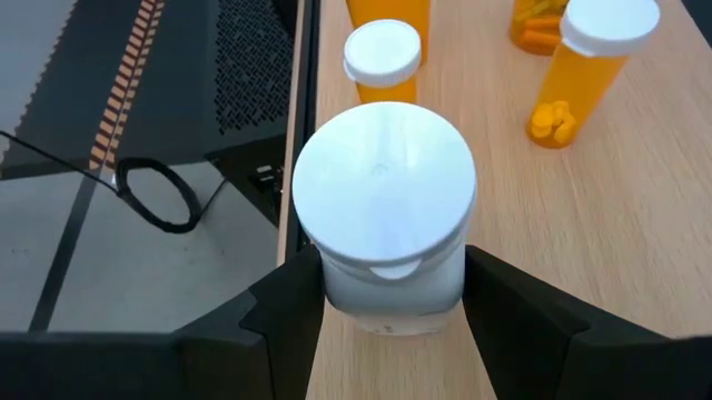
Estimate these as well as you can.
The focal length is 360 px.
(1) What's the depth of the white bottle at (383, 200) in this frame?
Solution: 72 millimeters
(2) Tell me how far into the scene the shelf at (623, 232) sits, measured from the camera.
Solution: 142 millimeters
(3) What is the distance between the camera and the cap at (333, 291)?
Solution: 93 millimeters
(4) distance the white bottle at (383, 200) and point (267, 250)
Solution: 1138 millimeters
(5) Say the depth of point (267, 250).
Solution: 1160 millimeters
(6) Give me the range from the camera to point (254, 190).
Solution: 750 millimeters
(7) For this image, determine the depth of point (569, 216).
Solution: 149 millimeters
